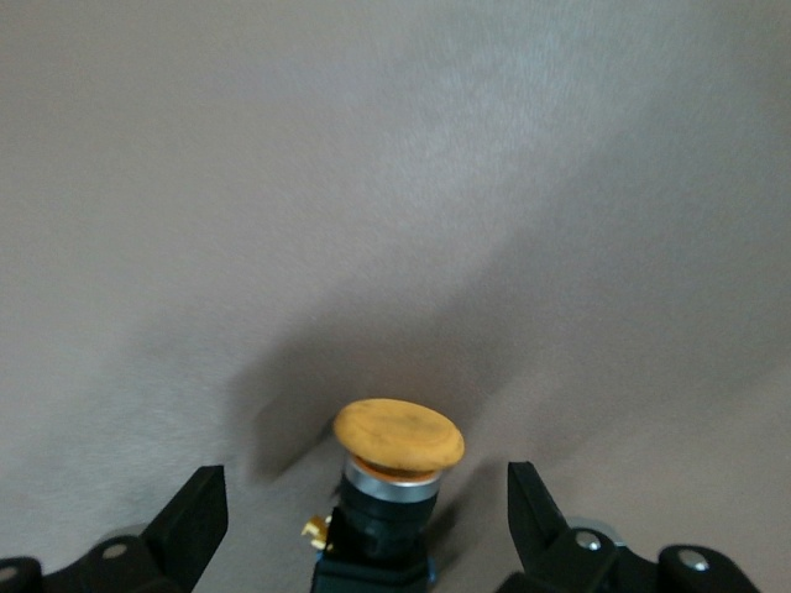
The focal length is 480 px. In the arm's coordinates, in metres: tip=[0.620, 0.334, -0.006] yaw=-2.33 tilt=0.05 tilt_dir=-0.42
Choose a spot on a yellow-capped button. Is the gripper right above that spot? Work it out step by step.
Yellow-capped button: pixel (396, 463)
Where the gripper would land: (366, 472)
Error right in the image ≈ 0.011 m
Error up in the image ≈ 0.017 m
Image right, in the arm's axes = (cos(yaw), sin(yaw)) = (cos(-2.33), sin(-2.33)) = (-0.688, -0.725)
Image up, in the arm's axes = (-sin(yaw), cos(yaw)) = (0.725, -0.688)
Move = error right × image right + error up × image up = 0.011 × (-0.688, -0.725) + 0.017 × (0.725, -0.688) = (0.005, -0.020) m
New position = tip + move = (0.620, 0.334) + (0.005, -0.020) = (0.625, 0.314) m
Length of the move = √(0.005² + (-0.020)²) = 0.021 m
Lined up (within 0.02 m)? 0.021 ≥ 0.02, so no
